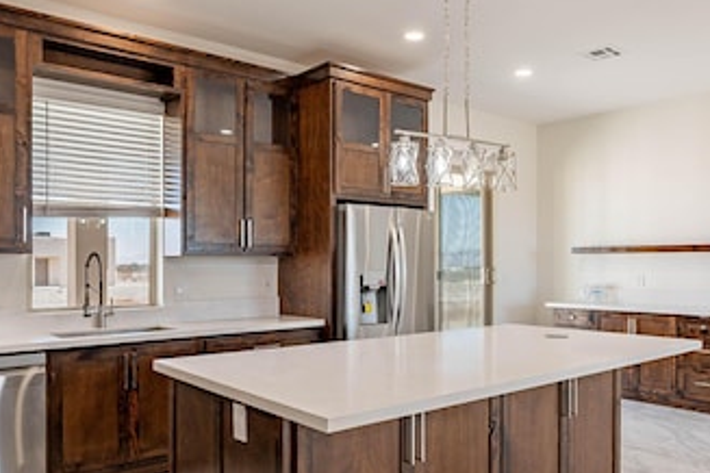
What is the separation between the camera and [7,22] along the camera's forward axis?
357 cm

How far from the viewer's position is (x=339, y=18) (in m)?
4.20

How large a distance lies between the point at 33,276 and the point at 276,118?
1992mm

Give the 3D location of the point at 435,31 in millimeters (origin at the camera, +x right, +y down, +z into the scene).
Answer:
(563, -1406, 4368)

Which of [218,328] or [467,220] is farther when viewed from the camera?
[467,220]

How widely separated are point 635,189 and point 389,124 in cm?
292

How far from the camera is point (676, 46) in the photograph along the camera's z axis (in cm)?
453

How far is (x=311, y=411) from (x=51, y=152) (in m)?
3.00

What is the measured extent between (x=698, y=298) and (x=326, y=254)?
143 inches

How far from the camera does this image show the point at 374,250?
4.66 meters

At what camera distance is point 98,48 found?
3.91 meters

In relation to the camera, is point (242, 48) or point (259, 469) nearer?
point (259, 469)

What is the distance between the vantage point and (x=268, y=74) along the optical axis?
464 centimetres

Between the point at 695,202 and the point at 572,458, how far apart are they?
3.86 m

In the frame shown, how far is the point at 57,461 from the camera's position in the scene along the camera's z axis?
11.2ft

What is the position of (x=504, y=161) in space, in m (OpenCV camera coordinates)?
(0.79, -0.39, 3.26)

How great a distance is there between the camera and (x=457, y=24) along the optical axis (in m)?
4.22

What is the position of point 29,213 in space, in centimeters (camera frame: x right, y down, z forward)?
(-182, -12, 361)

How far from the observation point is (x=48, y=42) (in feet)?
12.7

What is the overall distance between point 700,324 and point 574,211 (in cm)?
202

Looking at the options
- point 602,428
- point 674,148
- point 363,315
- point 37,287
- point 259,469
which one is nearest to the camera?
point 259,469

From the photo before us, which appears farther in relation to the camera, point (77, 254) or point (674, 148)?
point (674, 148)

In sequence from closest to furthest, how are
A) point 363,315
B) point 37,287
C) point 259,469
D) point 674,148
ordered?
1. point 259,469
2. point 37,287
3. point 363,315
4. point 674,148
